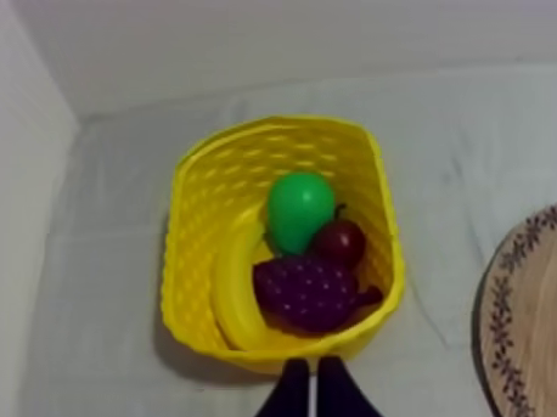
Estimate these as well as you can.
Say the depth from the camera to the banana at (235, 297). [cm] 42.6
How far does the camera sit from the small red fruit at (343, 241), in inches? 16.9
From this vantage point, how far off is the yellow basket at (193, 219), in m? 0.420
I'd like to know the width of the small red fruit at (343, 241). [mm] 45
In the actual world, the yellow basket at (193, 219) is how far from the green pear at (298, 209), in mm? 98
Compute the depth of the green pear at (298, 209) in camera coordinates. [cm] 44.4
